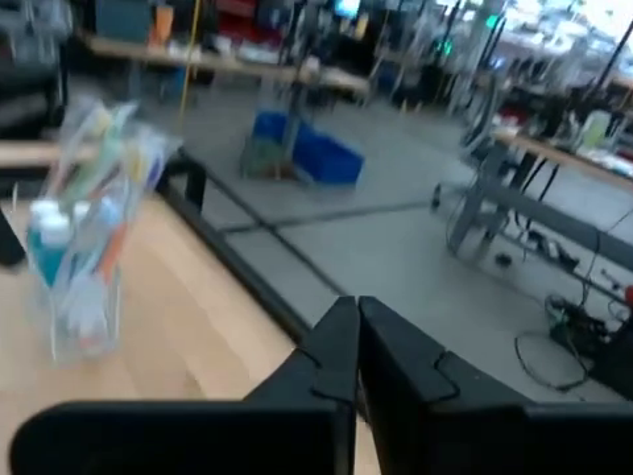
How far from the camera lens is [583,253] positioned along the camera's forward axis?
2506 mm

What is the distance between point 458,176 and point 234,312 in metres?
4.205

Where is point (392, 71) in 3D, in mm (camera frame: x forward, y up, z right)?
(5744, 2219, 1017)

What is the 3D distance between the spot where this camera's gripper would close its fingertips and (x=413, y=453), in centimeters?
4.7

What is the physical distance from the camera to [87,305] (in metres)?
0.359

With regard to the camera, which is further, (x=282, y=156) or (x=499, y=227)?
(x=282, y=156)

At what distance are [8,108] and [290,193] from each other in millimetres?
2685

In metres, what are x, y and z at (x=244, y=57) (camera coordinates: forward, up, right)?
(2.346, 0.988, -0.395)

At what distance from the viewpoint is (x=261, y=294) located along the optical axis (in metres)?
0.490

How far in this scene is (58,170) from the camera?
0.395 meters

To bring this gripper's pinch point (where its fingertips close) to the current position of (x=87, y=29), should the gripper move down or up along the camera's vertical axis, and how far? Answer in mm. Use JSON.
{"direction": "up", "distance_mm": 914}

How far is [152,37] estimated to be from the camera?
2.066 meters

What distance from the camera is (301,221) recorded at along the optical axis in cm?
261.6

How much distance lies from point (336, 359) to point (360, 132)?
4.943 m

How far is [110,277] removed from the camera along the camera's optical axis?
14.17 inches

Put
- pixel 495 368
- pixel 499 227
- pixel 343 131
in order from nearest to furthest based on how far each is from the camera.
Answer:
1. pixel 495 368
2. pixel 499 227
3. pixel 343 131

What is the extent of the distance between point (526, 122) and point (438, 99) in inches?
138.16

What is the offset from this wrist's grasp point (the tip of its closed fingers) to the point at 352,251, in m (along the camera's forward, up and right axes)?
(2.341, -0.060, 0.197)

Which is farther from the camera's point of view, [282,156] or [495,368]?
[282,156]

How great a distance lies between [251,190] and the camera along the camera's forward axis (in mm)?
2802

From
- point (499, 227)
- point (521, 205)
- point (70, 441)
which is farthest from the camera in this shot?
point (499, 227)

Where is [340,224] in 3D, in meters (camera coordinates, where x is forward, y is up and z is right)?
(2.720, 0.079, 0.154)

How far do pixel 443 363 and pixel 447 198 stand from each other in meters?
3.697

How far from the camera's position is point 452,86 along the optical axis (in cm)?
575.6

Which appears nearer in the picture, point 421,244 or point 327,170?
point 421,244

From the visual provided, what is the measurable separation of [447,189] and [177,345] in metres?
3.618

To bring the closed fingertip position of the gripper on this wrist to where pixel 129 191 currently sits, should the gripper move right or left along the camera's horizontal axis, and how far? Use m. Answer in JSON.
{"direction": "left", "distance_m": 0.165}
